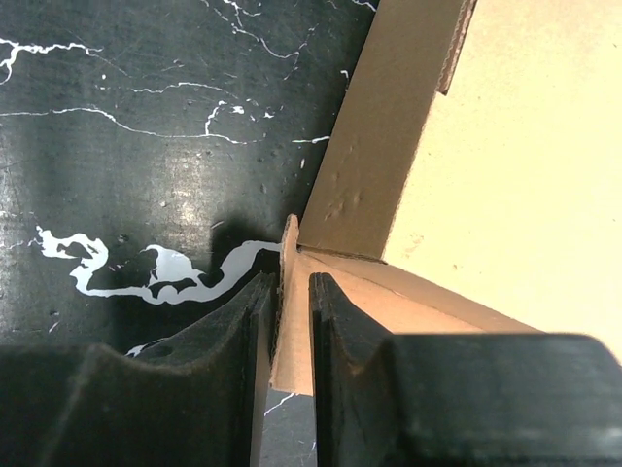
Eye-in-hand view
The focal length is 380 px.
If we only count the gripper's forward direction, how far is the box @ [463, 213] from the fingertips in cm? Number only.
1.0
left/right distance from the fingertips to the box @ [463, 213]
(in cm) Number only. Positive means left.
-6.2
